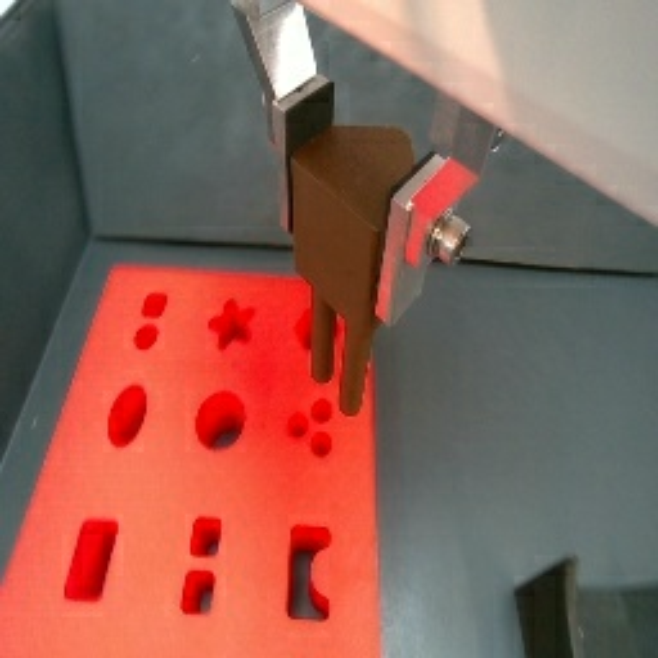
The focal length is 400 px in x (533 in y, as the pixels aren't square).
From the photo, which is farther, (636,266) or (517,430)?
(636,266)

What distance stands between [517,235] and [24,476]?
1.610 feet

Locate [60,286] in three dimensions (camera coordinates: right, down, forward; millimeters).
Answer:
(-258, -34, 394)

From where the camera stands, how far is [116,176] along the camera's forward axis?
422mm

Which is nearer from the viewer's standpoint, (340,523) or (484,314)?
(340,523)

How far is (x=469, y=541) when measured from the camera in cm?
31.0

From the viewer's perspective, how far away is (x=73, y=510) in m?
0.262

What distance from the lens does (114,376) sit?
30.7 cm

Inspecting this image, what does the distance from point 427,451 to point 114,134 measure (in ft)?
1.276

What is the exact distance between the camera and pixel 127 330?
0.326 metres

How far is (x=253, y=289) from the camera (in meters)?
0.349

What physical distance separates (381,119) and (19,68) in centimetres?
33.6

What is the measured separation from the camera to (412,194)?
103 mm

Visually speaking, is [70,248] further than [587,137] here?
Yes

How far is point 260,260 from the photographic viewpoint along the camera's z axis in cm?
42.9

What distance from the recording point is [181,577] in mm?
246

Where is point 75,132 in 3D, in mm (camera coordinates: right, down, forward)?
(-255, -156, 414)

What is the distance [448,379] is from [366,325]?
26.0cm

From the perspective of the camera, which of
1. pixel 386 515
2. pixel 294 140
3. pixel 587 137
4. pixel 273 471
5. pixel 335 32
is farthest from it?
pixel 335 32

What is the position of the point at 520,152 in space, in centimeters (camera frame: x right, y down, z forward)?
(20.1, -13.5, 40.3)

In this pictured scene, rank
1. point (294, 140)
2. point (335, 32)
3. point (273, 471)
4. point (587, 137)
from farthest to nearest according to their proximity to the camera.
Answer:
point (335, 32) > point (273, 471) > point (294, 140) > point (587, 137)

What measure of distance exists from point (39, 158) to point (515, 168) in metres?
0.464

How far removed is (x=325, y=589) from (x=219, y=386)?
132 mm
